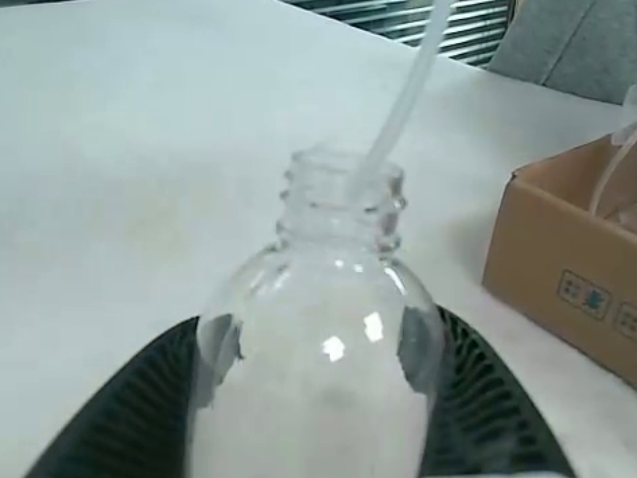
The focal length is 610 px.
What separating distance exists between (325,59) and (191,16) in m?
0.163

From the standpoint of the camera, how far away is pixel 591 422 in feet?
0.665

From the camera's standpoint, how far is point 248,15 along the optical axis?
592 mm

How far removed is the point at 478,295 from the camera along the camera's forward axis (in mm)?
254

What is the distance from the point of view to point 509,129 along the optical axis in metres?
0.397

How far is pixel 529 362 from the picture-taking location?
22.3 centimetres

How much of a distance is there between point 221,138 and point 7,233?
13.4cm

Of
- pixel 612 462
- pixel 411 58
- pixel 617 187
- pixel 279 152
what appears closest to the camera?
pixel 612 462

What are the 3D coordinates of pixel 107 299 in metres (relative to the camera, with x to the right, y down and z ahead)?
(-0.083, 0.024, 0.241)

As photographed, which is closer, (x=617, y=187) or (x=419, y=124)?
(x=617, y=187)

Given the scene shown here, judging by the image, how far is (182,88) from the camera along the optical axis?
0.425 m

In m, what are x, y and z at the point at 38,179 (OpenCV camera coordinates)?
(-0.143, -0.030, 0.313)

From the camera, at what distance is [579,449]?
194 mm

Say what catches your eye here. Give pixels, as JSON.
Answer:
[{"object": "tube", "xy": [430, 46]}]

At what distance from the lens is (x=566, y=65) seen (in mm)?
443

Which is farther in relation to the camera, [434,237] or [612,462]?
[434,237]

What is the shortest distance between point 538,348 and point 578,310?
0.021 metres

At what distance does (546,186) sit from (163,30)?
1.332 ft
